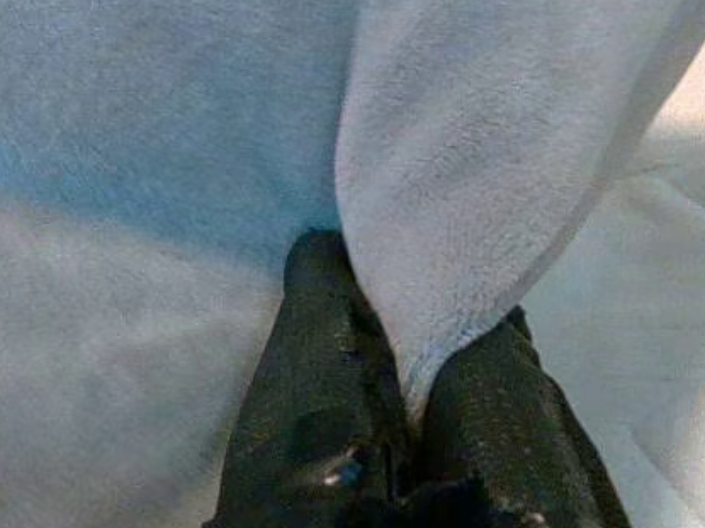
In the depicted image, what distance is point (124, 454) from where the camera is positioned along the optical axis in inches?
3.28

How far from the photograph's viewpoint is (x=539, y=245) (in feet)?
0.240

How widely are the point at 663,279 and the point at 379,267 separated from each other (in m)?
0.224

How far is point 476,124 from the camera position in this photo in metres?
0.077

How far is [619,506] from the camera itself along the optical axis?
0.064m

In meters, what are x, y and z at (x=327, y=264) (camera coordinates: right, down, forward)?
(-0.003, 0.000, 0.083)

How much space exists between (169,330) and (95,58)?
37 mm

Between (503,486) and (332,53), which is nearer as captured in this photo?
(503,486)

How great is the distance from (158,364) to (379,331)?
0.108 ft

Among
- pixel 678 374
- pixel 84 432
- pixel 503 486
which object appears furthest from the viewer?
pixel 678 374

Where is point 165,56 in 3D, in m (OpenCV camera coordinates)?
(-0.024, -0.027, 0.087)

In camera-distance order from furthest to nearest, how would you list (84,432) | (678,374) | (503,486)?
1. (678,374)
2. (84,432)
3. (503,486)

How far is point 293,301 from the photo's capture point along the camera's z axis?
0.080 meters

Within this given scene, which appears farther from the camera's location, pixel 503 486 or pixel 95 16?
pixel 95 16

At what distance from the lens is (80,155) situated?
90mm

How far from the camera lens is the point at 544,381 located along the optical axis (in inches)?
2.73

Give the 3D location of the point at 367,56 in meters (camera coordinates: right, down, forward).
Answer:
(0.002, -0.025, 0.083)

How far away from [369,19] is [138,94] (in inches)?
1.24

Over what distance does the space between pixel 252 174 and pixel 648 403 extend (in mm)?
192

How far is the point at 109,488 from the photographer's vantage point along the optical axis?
81mm

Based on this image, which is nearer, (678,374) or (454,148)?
(454,148)

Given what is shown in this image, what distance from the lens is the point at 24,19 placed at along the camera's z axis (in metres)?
0.085
